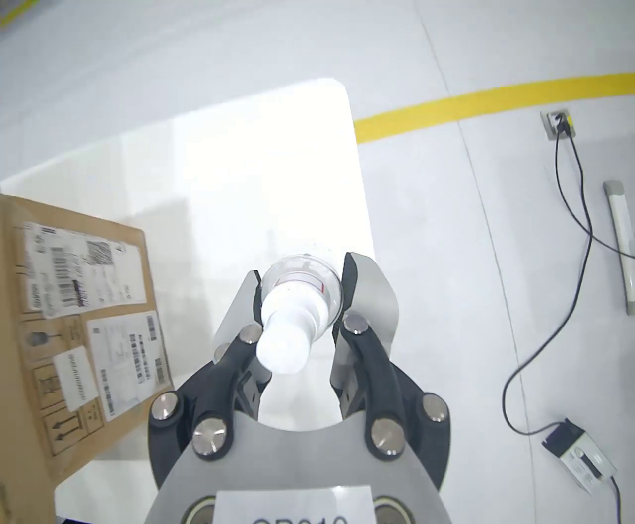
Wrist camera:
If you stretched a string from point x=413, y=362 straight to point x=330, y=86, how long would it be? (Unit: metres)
0.832
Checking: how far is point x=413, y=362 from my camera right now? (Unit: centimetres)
80.7
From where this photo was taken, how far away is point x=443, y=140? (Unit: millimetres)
799
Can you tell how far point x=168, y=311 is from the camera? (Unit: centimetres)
31.0
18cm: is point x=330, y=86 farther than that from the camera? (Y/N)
Y
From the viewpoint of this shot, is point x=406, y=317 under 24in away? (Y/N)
N
